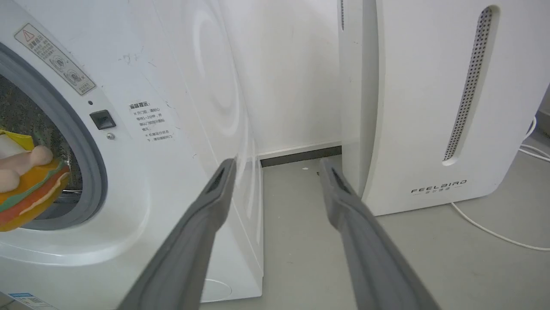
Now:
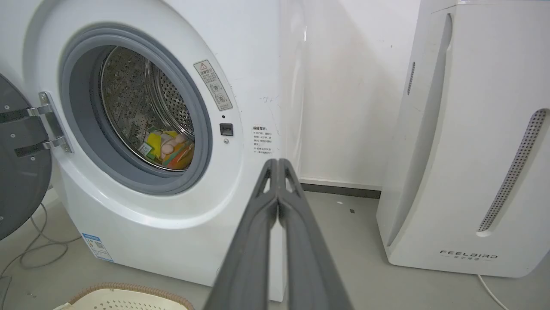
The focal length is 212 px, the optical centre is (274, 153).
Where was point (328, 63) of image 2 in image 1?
[251, 15]
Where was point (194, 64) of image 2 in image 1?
[15, 36]
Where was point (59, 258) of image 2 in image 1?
out of view
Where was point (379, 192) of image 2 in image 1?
[340, 147]
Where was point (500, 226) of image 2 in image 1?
[464, 150]
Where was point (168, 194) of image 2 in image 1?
[78, 223]
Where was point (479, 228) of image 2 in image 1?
[444, 157]
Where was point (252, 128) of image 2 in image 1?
[130, 108]
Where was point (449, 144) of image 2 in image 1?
[397, 72]
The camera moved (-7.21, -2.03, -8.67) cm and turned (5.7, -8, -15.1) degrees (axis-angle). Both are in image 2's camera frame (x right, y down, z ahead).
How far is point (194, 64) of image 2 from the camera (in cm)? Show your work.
In image 1: (15, 36)
Lens distortion: too large to triangulate
Depth by eye ≈ 32.8 cm
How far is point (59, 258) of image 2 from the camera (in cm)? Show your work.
In image 1: out of view, so can't triangulate
Depth by eye ≈ 68.4 cm
